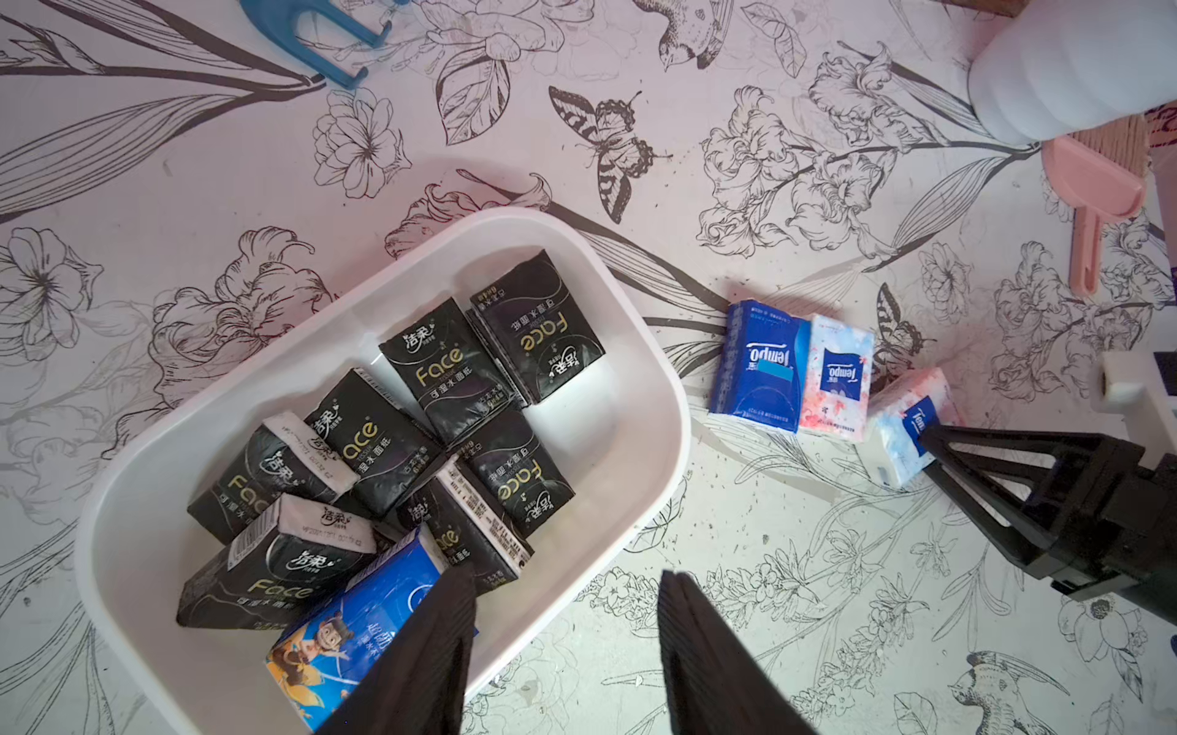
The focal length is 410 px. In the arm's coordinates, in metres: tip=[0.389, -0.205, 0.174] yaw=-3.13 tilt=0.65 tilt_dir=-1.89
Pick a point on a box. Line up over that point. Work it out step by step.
Box: at (669, 408)
Spot straight below the gripper: (510, 496)
Offset right in the picture ≈ 0.079 m
Offset up in the picture ≈ 0.043 m
Picture right, in the arm's axes = (cos(yaw), sin(yaw)) = (cos(-3.13), sin(-3.13)) = (-1.000, -0.012)
Picture up, in the arm's axes = (-sin(yaw), cos(yaw)) = (0.012, -1.000)
Move = offset right * picture right + offset up * picture up = 0.079 * (-1.000, -0.012) + 0.043 * (0.012, -1.000) = (-0.078, -0.044) m
New position = tip + move = (0.389, -0.205) + (-0.078, -0.044) = (0.311, -0.249) m
Distance to move = sqrt((-0.078)^2 + (-0.044)^2) = 0.090 m
Lined up before moving (within 0.02 m)? 0.090 >= 0.02, so no
